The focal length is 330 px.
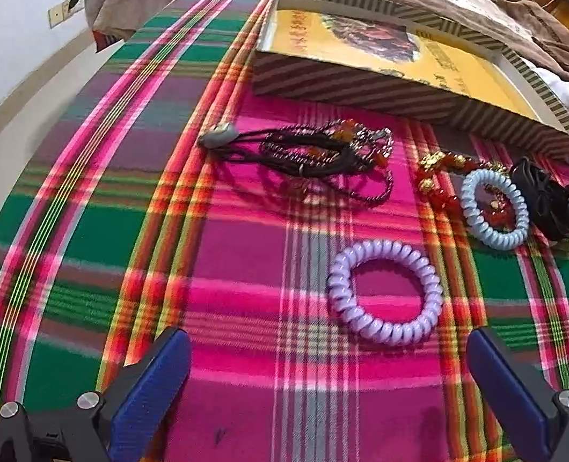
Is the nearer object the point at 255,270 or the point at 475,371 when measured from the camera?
the point at 475,371

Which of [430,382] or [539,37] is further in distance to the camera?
[539,37]

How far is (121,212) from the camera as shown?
151 millimetres

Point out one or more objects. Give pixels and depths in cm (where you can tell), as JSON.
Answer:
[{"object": "shallow striped box", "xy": [388, 93], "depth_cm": 20.8}, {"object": "lilac coil hair tie", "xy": [385, 291]}, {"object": "light blue coil hair tie", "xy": [495, 208]}]

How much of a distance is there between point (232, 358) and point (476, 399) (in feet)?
0.35

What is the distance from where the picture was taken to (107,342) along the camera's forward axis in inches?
4.55

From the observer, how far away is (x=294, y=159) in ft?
0.52

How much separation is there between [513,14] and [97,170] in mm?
1902

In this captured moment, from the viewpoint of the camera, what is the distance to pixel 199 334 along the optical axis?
0.12 metres

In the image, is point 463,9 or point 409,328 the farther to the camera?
point 463,9

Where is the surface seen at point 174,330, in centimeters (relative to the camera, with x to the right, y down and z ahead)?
(-3.9, 3.4, 10.8)

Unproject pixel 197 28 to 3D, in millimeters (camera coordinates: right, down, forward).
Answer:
(-95, -203, 283)

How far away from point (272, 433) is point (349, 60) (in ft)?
0.93

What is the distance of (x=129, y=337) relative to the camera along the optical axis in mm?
119

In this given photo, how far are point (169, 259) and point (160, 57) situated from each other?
0.20 metres

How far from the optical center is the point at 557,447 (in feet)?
0.13

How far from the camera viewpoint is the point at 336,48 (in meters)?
0.28

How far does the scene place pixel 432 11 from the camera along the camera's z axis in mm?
631
